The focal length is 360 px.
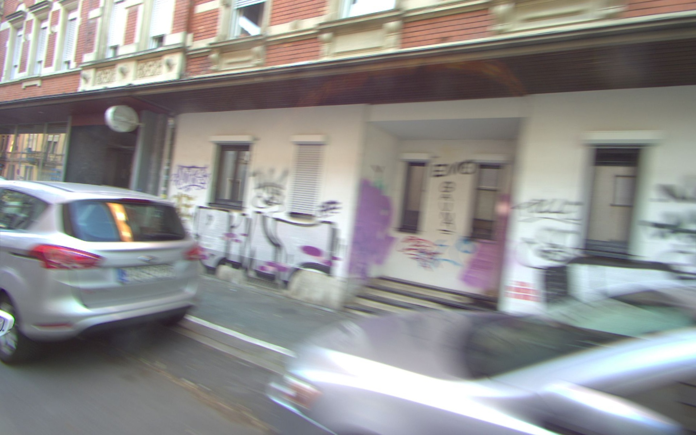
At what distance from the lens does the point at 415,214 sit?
10.7 metres

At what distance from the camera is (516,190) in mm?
5253

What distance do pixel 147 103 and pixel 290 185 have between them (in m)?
3.83

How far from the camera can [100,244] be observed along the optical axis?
10.3 ft

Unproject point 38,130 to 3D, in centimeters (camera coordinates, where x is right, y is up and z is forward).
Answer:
(-1066, 319, 1228)

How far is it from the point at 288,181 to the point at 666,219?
18.1 feet

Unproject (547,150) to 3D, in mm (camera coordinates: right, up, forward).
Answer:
(2618, 974, 4734)

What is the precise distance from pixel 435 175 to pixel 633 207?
299 centimetres

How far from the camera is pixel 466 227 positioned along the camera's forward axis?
629cm

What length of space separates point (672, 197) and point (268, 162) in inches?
239

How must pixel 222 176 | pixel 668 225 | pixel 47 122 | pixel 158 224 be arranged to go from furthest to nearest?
1. pixel 47 122
2. pixel 222 176
3. pixel 668 225
4. pixel 158 224

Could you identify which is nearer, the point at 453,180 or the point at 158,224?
the point at 158,224

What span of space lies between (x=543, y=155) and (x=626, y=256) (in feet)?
4.99

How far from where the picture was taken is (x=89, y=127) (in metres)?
10.4

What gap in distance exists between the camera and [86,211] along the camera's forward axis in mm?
3253

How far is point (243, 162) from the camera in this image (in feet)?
25.8

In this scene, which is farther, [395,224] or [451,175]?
[395,224]

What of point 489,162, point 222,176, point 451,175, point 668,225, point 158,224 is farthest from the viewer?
point 222,176

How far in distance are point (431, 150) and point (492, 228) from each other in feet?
5.77

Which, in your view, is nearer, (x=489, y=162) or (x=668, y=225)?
(x=668, y=225)

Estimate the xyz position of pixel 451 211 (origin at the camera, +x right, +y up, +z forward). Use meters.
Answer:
(1.84, 0.27, 6.43)

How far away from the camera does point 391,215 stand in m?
6.91

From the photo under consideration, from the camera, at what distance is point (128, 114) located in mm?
8121
